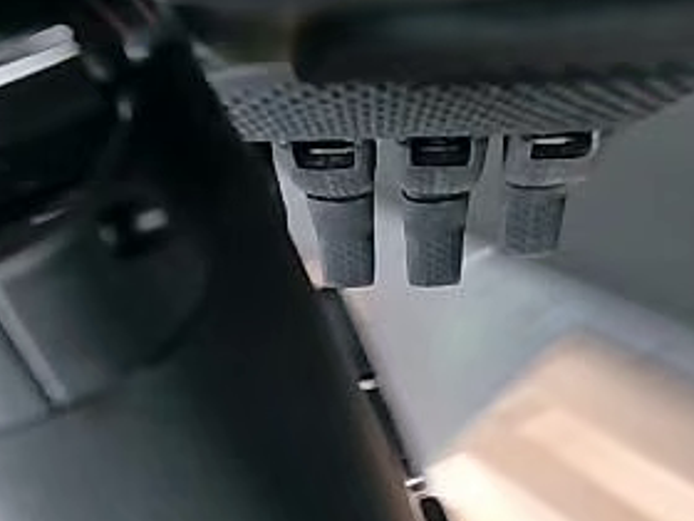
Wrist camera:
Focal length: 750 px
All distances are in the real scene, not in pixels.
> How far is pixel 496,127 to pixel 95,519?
0.064 metres.
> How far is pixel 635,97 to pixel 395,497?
0.047 metres.
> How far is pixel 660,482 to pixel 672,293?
0.131 metres.
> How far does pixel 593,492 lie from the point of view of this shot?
0.445 metres.
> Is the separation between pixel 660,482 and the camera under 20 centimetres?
No.
